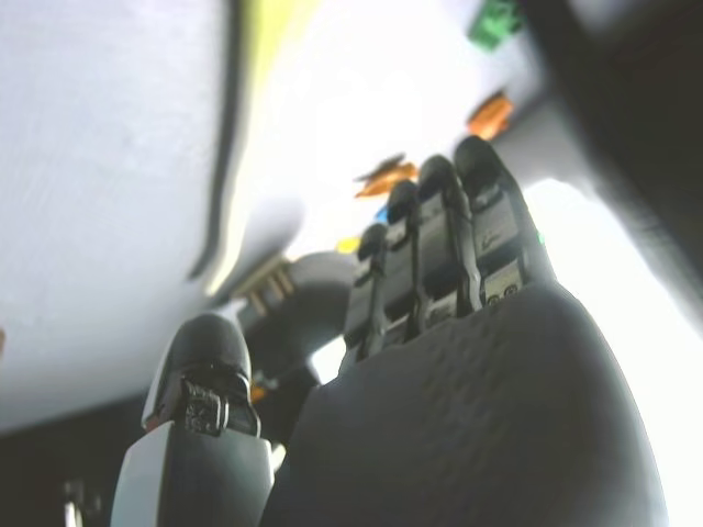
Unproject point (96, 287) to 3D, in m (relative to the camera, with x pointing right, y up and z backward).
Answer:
(-0.259, -0.013, -0.332)

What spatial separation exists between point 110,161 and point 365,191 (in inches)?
9.54

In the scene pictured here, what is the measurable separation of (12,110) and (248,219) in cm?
19.5

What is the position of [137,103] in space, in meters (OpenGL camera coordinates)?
(-0.129, 0.094, -0.194)

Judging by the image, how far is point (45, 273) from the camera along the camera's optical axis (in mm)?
279

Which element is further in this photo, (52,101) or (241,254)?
(241,254)

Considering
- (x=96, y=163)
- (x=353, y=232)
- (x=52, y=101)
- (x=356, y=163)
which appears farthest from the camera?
(x=353, y=232)

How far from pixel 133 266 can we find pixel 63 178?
13.4cm

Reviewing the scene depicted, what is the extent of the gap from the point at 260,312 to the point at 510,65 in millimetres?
398

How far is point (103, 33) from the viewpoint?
15.6cm

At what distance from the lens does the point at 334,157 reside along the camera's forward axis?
0.334m

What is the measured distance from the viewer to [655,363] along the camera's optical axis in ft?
1.487

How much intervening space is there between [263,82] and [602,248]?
18.20 inches

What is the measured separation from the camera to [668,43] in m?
0.411

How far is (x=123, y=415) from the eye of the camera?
2.406 ft

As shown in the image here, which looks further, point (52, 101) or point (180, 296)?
point (180, 296)

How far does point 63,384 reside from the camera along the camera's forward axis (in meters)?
0.505

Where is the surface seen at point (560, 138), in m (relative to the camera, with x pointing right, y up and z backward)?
(0.252, 0.180, -0.476)

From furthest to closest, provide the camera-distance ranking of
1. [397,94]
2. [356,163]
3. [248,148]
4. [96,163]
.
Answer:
[356,163] > [397,94] > [248,148] > [96,163]

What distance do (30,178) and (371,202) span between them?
332 millimetres

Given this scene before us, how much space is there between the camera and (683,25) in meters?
0.397

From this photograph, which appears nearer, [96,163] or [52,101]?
[52,101]

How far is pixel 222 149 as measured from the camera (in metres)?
0.257
